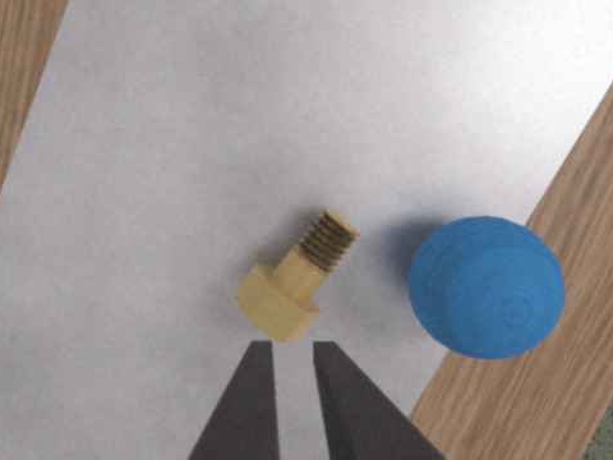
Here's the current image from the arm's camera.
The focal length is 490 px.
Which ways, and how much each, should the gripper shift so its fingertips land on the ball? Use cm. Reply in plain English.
It needs 6.8 cm right, 1.4 cm up and 1.9 cm forward.
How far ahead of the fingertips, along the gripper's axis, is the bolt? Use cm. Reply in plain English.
Approx. 4.9 cm.
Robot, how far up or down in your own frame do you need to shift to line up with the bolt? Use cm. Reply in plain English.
Move 0.8 cm up.
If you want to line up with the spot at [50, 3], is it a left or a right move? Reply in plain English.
Easy: left.
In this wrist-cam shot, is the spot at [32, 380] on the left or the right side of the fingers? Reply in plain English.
My answer: left.
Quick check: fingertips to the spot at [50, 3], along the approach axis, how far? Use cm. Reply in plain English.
7.5 cm more.
